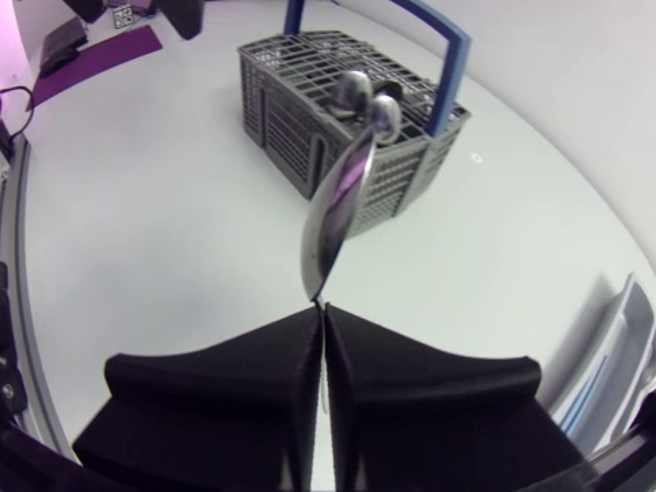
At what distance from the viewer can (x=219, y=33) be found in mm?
562

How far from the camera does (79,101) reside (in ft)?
1.29

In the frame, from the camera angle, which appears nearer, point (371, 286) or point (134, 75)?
point (371, 286)

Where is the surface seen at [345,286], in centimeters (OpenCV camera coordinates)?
(1.6, 3.8, 28.8)

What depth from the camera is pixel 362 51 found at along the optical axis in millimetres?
309

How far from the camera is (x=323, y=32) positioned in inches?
12.95

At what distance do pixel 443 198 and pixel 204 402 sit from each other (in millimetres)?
371

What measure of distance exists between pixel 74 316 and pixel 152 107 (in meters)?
0.33

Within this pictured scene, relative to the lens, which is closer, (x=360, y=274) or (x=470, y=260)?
(x=360, y=274)

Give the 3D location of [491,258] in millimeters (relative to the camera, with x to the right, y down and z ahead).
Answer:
(190, 17, 327)

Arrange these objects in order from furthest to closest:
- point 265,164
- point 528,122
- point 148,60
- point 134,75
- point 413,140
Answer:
point 528,122 > point 148,60 > point 134,75 > point 265,164 > point 413,140

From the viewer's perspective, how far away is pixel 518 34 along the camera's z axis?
444 mm

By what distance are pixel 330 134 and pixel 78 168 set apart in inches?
13.91

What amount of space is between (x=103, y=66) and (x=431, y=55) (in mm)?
772

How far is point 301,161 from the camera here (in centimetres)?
30.6

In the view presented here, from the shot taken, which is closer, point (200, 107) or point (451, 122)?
point (451, 122)

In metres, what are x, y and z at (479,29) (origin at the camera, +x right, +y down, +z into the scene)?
(0.340, -0.479, 0.509)

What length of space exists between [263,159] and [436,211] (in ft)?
0.71

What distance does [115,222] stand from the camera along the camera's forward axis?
28.6 cm

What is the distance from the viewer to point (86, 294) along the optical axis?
240mm

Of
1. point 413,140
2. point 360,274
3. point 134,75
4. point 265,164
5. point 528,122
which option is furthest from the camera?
point 528,122

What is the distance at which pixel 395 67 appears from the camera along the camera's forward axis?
0.994ft

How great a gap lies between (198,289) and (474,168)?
39.2cm
